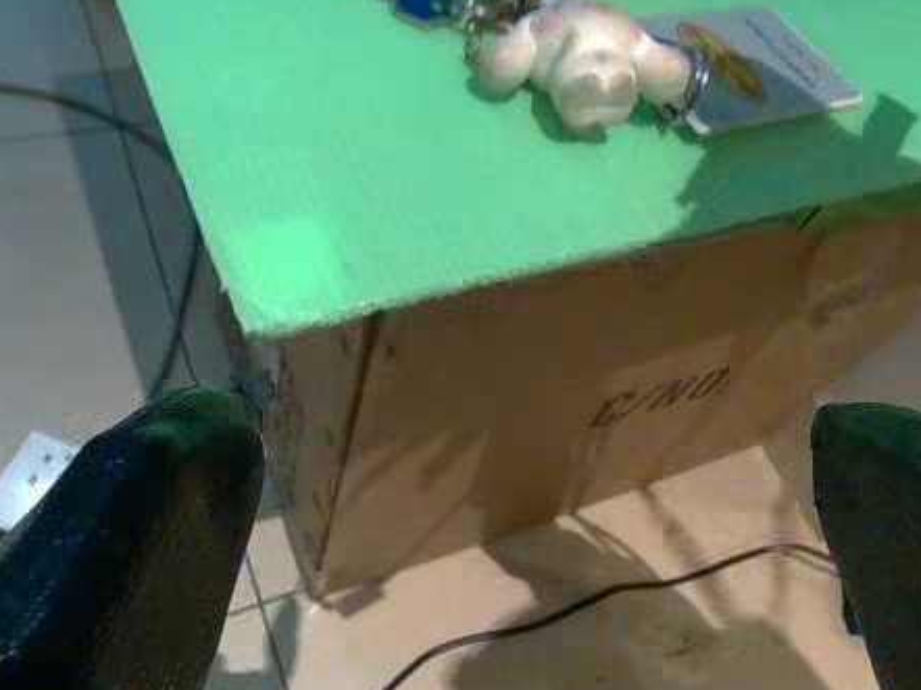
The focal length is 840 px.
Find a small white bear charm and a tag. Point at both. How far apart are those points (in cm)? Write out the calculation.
Small white bear charm: pixel (580, 48), depth ≈ 19.6 cm
Tag: pixel (765, 80), depth ≈ 22.6 cm
Offset across the image ≈ 5.4 cm
Depth offset = 22.6 − 19.6 = 3.0 cm
Total distance = √(offset across the image² + depth offset²) = √(5.4² + 3.0²) = 6.2 cm
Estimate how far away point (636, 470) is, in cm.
75.1
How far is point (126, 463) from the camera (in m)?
0.073
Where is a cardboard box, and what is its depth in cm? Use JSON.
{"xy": [436, 428], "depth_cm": 45.5}
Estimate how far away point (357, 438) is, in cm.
43.7
